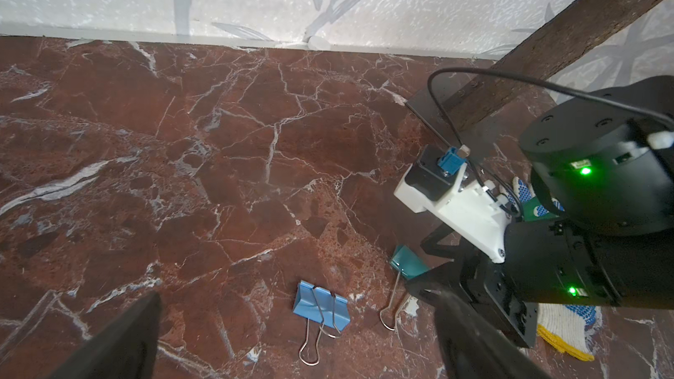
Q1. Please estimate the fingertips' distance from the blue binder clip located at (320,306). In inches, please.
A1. Approx. 7.3 in

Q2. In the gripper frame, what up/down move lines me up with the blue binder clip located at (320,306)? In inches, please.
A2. 5.8 in down

